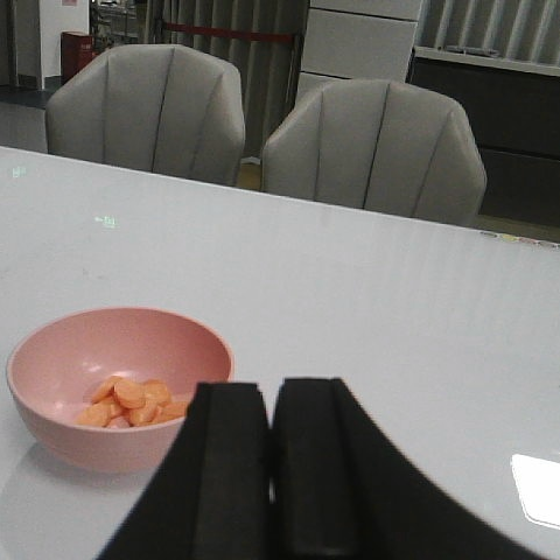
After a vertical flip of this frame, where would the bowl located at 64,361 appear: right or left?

Left.

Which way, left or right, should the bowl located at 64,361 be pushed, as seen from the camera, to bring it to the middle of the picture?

Right.

